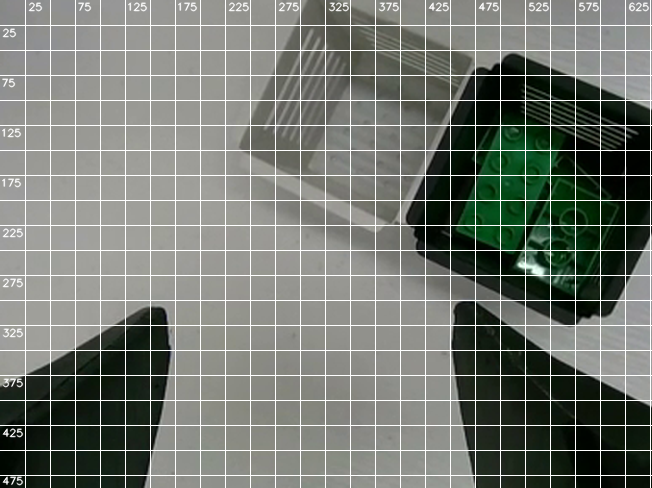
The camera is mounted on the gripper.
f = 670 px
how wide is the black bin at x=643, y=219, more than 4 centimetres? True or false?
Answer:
True
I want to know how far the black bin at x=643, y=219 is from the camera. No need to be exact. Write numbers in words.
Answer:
Twenty-four centimetres
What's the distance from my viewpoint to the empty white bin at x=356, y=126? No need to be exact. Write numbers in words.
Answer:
Thirty-eight centimetres
